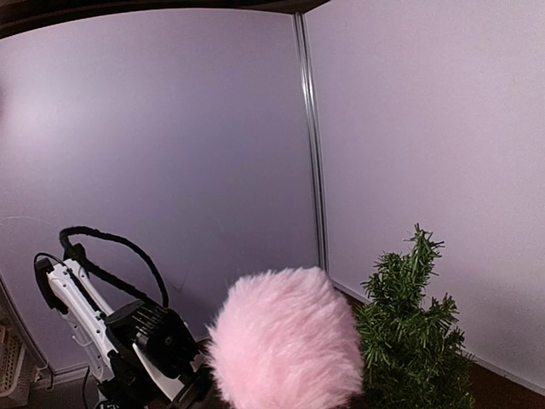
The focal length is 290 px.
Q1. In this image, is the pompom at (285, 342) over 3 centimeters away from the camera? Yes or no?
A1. yes

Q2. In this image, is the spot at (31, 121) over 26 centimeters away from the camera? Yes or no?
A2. yes

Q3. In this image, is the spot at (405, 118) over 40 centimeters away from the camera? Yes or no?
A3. yes

